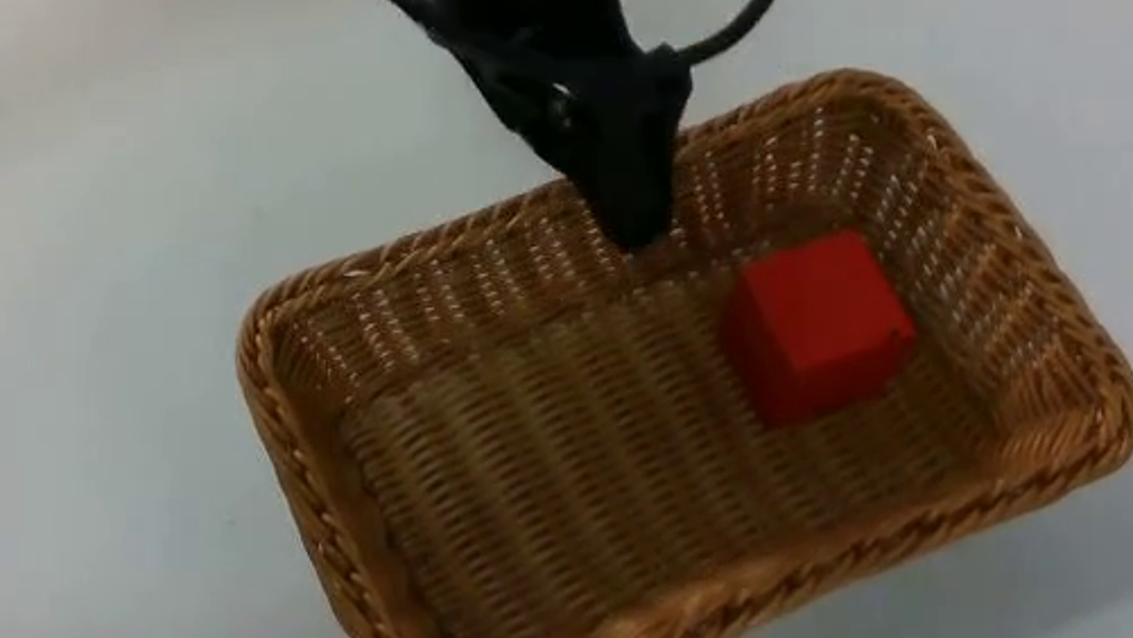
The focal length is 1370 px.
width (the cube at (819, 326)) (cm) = 7
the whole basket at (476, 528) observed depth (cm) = 53
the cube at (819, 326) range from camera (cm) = 50
